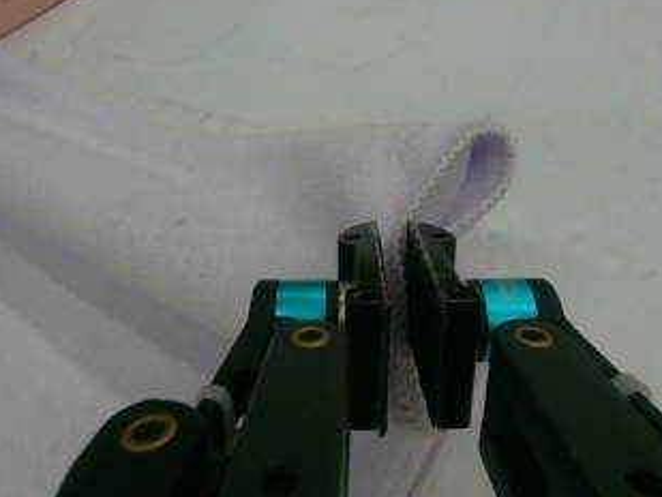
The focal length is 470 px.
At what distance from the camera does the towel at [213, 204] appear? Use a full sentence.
The distance between the camera and the towel at [213, 204] comes out to 17.8 cm.
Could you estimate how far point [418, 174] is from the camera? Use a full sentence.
Point [418, 174] lies at roughly 13.8 cm from the camera.
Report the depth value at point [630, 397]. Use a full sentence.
Along the camera's viewing axis, point [630, 397] is 5.9 cm out.
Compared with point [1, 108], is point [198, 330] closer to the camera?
Yes
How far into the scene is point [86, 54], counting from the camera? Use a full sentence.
In this image, the depth of point [86, 54] is roughly 35.6 cm.
